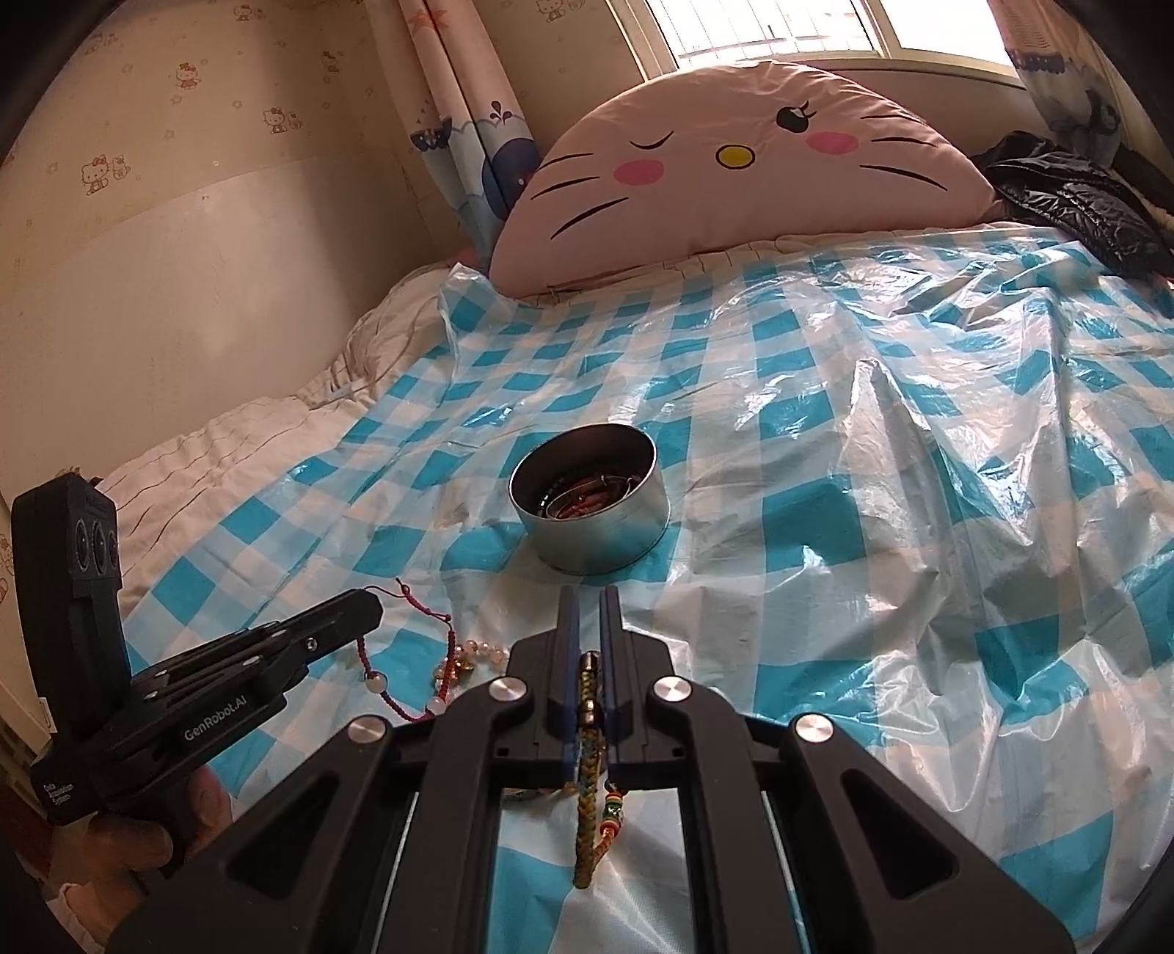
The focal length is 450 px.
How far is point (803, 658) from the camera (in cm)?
17.9
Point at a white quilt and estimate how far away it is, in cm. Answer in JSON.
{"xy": [221, 454], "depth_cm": 44.6}
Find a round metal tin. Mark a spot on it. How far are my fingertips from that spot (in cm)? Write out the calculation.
Where the fingertips would meet: at (593, 617), depth: about 12.9 cm
Round metal tin: at (596, 547), depth: about 26.7 cm
Ahead = object depth - fingertip depth = 26.7 - 12.9 = 13.8 cm
Right of the fingertips: about 0.3 cm
Down from the fingertips: about -0.4 cm
Total distance = sqrt(ahead^2 + right^2 + down^2) = sqrt(13.8^2 + 0.3^2 + (-0.4)^2) = 13.8 cm
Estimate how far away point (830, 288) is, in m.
0.52
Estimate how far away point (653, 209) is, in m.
0.75
